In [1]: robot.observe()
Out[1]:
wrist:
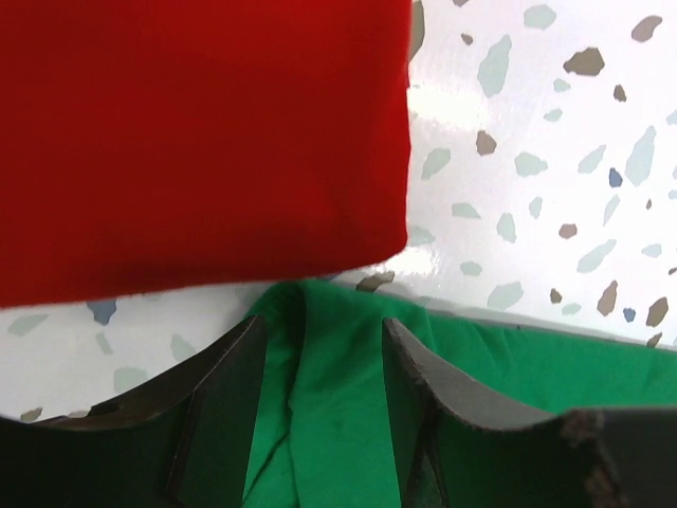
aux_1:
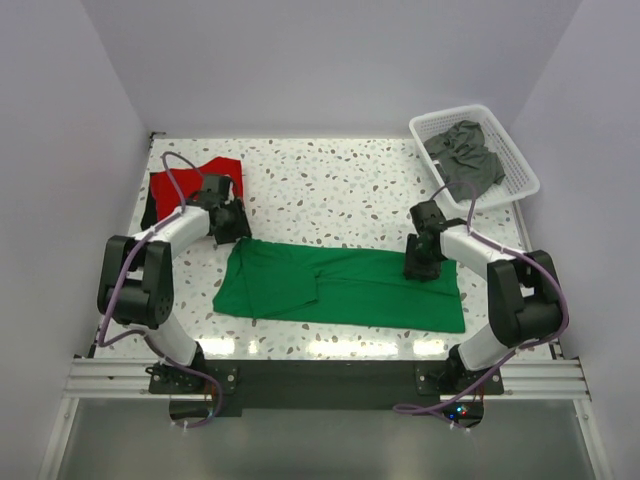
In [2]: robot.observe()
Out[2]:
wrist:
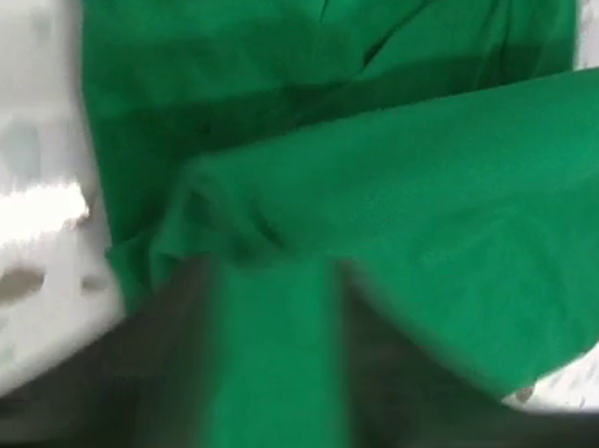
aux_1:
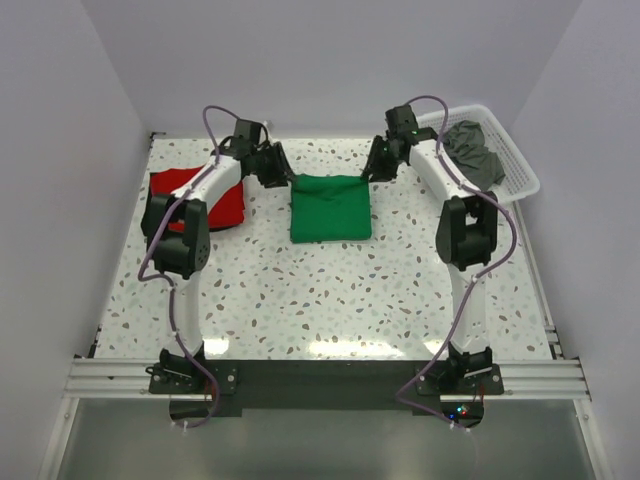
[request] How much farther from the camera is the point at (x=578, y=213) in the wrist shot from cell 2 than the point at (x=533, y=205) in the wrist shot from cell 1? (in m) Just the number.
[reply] 0.137
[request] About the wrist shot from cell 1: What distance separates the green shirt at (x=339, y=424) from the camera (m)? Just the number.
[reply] 0.192
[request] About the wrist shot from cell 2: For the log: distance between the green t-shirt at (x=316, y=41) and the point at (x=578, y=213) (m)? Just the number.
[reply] 0.173
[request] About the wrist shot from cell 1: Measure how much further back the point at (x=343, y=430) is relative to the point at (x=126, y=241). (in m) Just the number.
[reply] 0.111
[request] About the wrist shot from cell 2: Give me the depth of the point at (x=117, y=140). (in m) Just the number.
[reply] 0.200
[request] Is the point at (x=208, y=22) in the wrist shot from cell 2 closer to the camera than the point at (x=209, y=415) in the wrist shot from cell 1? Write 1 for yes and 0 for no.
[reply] 0
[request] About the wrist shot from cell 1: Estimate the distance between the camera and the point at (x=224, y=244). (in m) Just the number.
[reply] 0.089
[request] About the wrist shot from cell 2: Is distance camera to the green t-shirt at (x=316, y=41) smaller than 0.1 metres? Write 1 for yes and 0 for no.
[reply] 0
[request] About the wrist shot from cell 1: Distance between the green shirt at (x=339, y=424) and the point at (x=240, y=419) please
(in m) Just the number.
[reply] 0.092
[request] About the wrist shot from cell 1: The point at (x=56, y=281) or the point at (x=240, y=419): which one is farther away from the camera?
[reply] point at (x=240, y=419)
